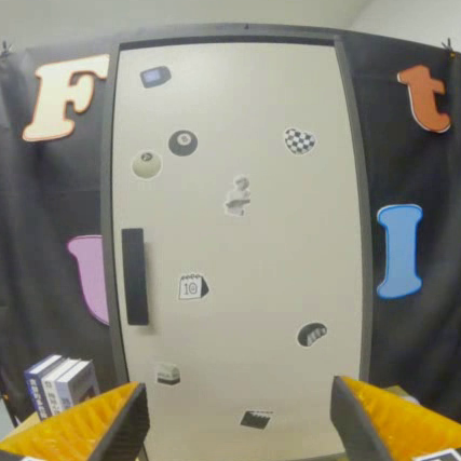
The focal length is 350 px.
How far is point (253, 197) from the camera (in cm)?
50.0
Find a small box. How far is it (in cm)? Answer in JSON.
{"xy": [60, 383], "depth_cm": 65.5}
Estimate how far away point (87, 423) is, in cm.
10.4
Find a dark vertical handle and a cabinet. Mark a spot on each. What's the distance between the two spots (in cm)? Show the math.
Dark vertical handle: pixel (134, 275), depth ~ 47.6 cm
Cabinet: pixel (239, 256), depth ~ 50.2 cm
Offset across the image ~ 14.9 cm
Depth offset = 50.2 - 47.6 = 2.6 cm
Distance = sqrt(offset across the image**2 + depth offset**2) = sqrt(14.9**2 + 2.6**2) = 15.1 cm
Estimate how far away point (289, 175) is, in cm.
50.2
